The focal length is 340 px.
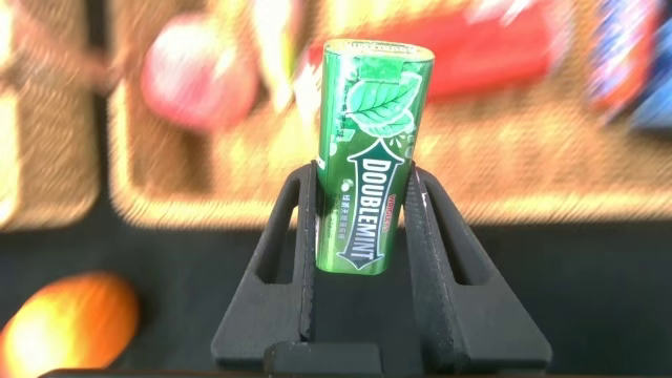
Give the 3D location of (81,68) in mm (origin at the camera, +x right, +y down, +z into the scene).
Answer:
(-149, -73, 199)

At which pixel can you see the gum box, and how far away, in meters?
(368,156), 0.106 meters

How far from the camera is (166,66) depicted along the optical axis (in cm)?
20.5

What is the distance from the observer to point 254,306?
7.5 centimetres

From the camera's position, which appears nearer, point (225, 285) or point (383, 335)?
point (383, 335)

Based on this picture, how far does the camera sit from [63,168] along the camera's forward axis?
27.0 centimetres

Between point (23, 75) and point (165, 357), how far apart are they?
0.244 m

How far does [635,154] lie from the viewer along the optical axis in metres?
0.229

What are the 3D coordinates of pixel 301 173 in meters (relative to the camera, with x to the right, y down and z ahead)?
(-0.011, -0.007, 0.118)

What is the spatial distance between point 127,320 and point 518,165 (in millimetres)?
322

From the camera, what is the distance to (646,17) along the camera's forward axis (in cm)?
19.7

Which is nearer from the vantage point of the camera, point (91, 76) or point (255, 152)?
point (91, 76)

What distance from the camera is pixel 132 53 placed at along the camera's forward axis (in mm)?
227

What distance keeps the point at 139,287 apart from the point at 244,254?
101 millimetres

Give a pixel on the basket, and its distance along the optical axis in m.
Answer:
(473, 156), 0.247 m

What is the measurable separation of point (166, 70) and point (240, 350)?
0.192 metres

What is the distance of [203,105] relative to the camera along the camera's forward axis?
0.215 m

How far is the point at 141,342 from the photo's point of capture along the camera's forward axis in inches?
11.42

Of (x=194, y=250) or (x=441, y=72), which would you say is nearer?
(x=441, y=72)
